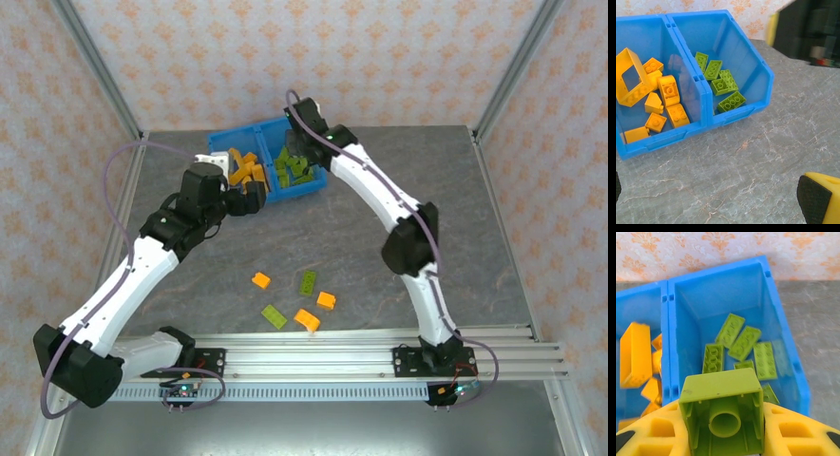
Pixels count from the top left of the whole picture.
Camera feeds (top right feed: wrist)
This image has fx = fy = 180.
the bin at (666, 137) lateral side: Left.
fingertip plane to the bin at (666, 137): 18.8 centimeters.
